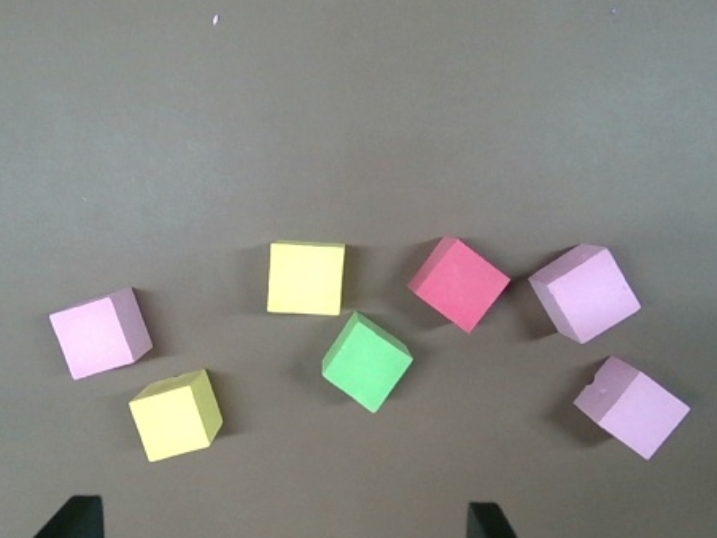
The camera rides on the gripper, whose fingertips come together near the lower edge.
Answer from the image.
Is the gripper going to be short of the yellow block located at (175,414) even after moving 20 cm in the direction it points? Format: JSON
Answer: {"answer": true}
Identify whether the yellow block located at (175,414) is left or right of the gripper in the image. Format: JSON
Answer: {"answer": "left"}
